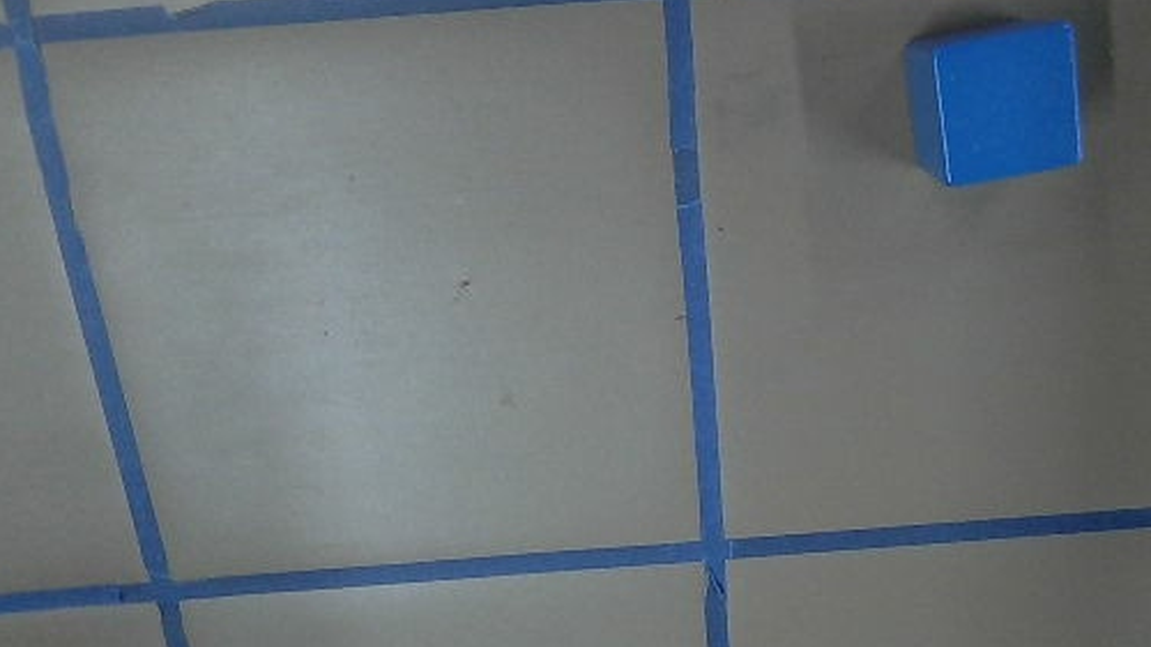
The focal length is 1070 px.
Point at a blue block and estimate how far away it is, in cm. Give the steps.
Pixel: (995, 93)
Opposite edges: (985, 31), (1009, 176)
Size in pixels = √((1009 - 985)² + (176 - 31)²) = 147 px
Actual size ≈ 5.0 cm
Distance from the camera = focal length · actual size / size in pixels = 1070 · 5.0 / 147 = 36.4 cm
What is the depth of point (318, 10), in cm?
39.6
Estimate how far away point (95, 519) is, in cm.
45.8
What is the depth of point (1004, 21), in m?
0.406
